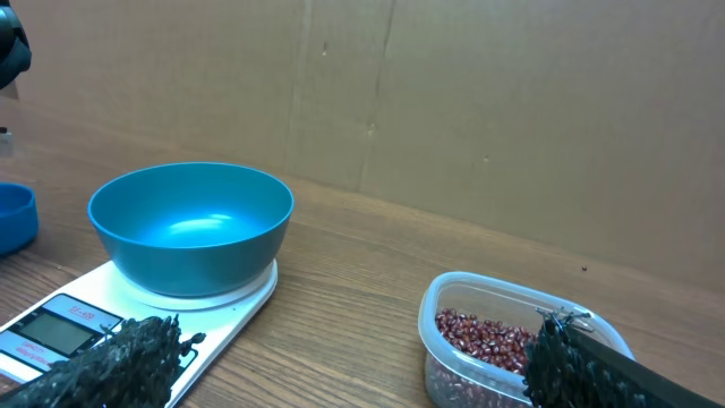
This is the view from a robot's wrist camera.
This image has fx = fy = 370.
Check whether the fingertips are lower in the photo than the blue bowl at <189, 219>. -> yes
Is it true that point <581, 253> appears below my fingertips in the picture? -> no
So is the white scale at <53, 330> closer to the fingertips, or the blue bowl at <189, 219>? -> white scale
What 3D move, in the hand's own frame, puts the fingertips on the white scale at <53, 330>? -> left: 0.234 m, down: 0.133 m, forward: 0.138 m
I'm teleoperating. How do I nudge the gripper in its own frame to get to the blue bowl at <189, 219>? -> left: 0.185 m, down: 0.110 m, forward: 0.279 m
